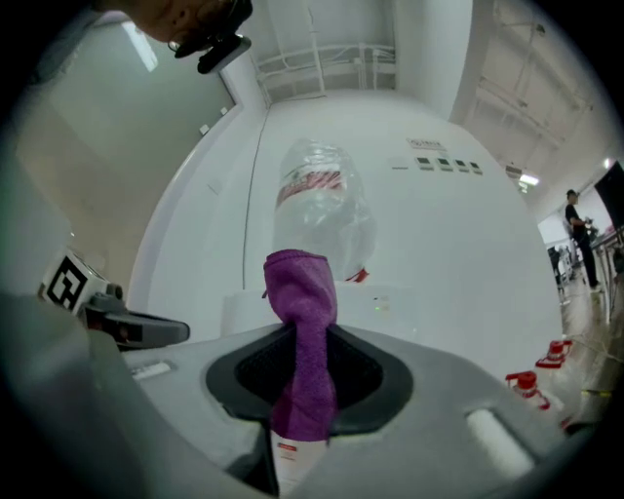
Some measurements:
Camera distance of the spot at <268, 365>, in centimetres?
Roughly 6.3 cm.
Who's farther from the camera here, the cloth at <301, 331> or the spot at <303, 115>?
The spot at <303, 115>.
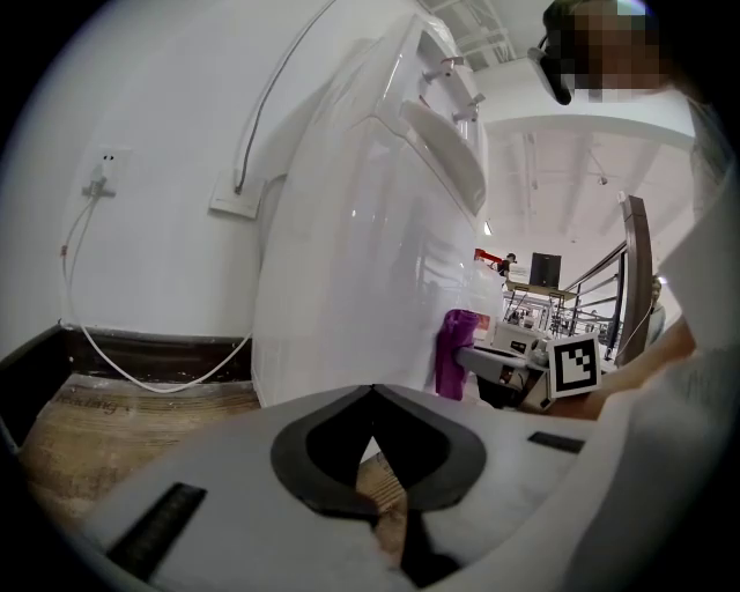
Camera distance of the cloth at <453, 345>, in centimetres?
Roughly 23.7 cm.
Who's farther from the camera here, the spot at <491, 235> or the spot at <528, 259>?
The spot at <491, 235>.
